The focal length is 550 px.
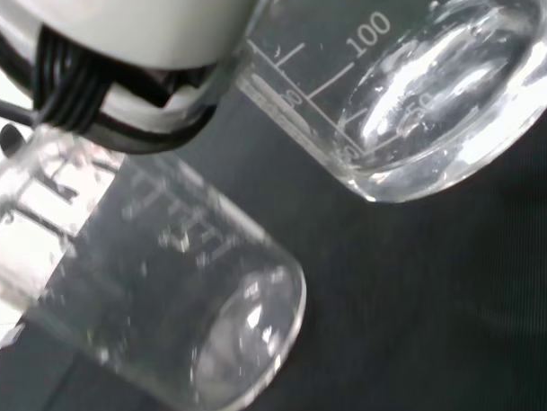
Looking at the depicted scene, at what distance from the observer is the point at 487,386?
0.366ft

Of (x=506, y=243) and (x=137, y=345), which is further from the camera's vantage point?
(x=137, y=345)

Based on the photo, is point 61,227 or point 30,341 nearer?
point 61,227

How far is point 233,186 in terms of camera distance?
30.0cm

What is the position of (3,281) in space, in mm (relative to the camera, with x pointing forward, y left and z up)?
(145, 71, -20)

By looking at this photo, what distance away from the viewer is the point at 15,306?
0.490 feet

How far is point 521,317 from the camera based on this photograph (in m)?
0.116

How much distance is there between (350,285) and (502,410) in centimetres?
6.5

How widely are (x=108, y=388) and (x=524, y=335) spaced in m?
0.195

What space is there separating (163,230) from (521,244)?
0.092m

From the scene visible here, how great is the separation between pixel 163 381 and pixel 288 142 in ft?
0.490

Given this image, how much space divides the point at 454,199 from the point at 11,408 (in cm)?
30.5

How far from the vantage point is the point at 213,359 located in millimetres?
166

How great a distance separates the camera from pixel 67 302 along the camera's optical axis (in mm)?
152

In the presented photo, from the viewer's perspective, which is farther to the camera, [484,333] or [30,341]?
[30,341]

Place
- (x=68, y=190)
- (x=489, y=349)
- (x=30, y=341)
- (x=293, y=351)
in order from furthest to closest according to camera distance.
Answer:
(x=30, y=341) → (x=293, y=351) → (x=68, y=190) → (x=489, y=349)

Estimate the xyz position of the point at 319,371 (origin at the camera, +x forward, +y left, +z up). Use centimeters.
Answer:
(15.1, -1.3, -4.6)

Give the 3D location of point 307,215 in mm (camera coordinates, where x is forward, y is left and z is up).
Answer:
(215, -13, -4)

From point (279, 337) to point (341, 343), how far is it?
23 millimetres

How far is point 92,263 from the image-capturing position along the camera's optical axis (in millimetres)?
149

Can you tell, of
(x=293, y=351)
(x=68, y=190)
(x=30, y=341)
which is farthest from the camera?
(x=30, y=341)

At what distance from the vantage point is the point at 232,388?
166 mm

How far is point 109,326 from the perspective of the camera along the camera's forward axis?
0.157 meters
